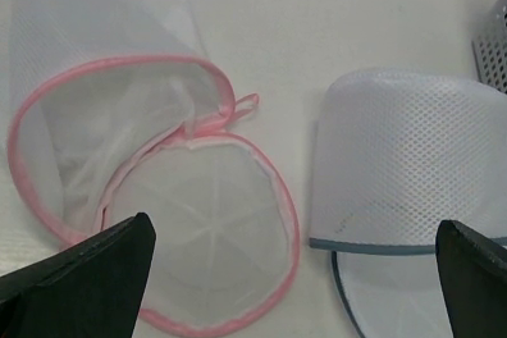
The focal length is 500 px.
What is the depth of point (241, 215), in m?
0.401
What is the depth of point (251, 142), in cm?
43.9
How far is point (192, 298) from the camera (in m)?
0.366
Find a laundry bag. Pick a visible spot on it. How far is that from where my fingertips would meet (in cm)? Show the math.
Where the fingertips would meet: pixel (293, 228), depth ≈ 14.9 cm
Laundry bag: pixel (123, 133), depth ≈ 35.9 cm
Forward = object depth - fingertip depth = 35.9 - 14.9 = 21.0 cm
Right of the fingertips ≈ -13.0 cm
Down from the fingertips ≈ -4.3 cm
Distance = √(forward² + right² + down²) = √(21.0² + (-13.0)² + (-4.3)²) = 25.1 cm
